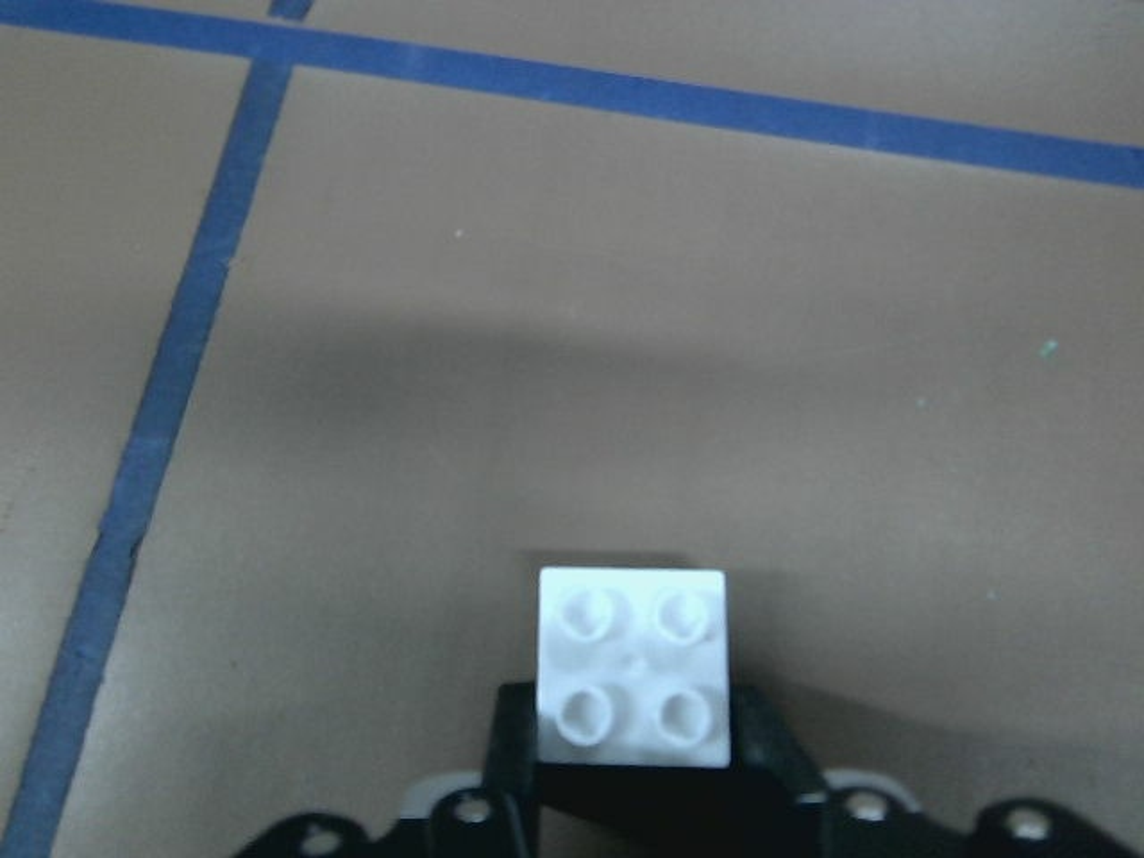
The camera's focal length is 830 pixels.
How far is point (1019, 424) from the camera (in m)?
0.17
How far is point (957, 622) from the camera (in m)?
0.16
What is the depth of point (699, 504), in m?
0.17
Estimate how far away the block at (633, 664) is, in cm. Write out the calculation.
True size: about 3.2 cm
Endpoints: (633, 569), (633, 764)
Apparent size = 764 - 569 = 195 px
Depth = focal length * true size / apparent size = 830 * 3.2 / 195 = 13.6 cm
